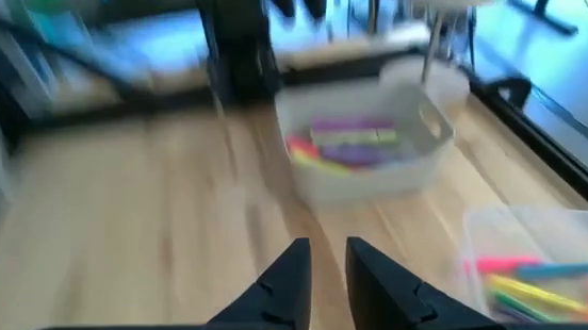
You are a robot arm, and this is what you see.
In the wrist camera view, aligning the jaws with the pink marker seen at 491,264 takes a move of 7.6 in to the right and 5.6 in down.
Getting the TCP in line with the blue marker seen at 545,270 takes 9.4 in to the right and 5.5 in down.
